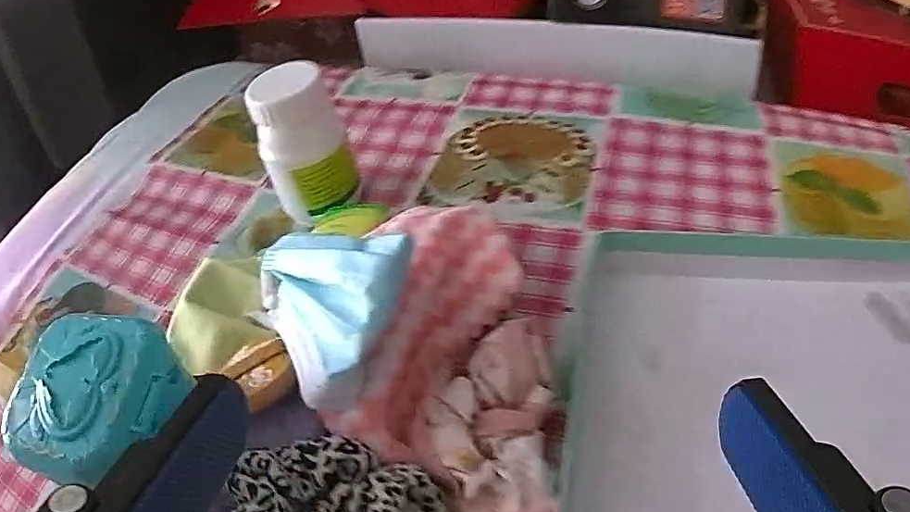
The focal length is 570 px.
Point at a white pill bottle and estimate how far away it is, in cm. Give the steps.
Position in the image: (297, 137)
Edge pixels: (261, 159), (343, 124)
Span in the image = √((343 − 261)² + (159 − 124)²) = 89 px
True span ≈ 5.6 cm
Distance = focal length × true span ÷ span in the image = 570 × 5.6 ÷ 89 = 35.9 cm
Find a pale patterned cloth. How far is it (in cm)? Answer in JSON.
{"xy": [501, 410], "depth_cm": 22.8}
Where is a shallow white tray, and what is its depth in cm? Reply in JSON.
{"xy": [821, 347], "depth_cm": 25.3}
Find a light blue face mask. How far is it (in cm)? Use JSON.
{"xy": [335, 290], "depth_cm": 22.4}
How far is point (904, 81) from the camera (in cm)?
43.7
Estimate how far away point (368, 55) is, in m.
0.592
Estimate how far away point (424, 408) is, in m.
0.232
